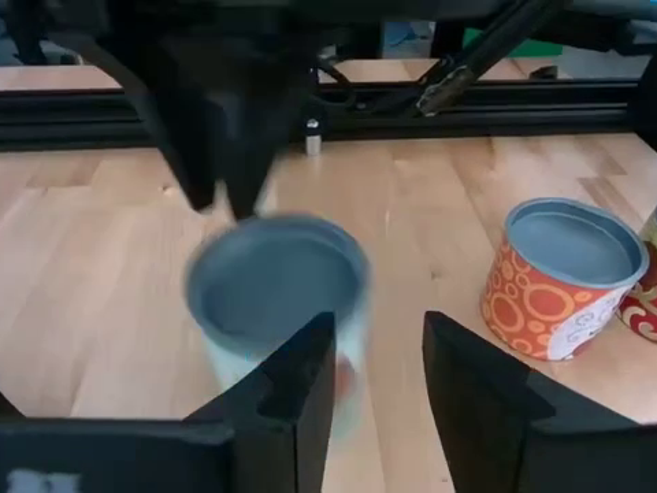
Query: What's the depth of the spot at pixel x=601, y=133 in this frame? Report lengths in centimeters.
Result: 39.2cm.
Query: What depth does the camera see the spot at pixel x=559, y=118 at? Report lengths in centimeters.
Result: 38.1cm.
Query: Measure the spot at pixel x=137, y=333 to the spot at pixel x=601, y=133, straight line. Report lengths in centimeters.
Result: 40.8cm.
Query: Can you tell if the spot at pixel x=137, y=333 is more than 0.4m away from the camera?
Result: No.
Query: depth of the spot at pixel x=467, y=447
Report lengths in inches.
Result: 3.0in.
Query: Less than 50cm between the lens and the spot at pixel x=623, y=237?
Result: Yes.
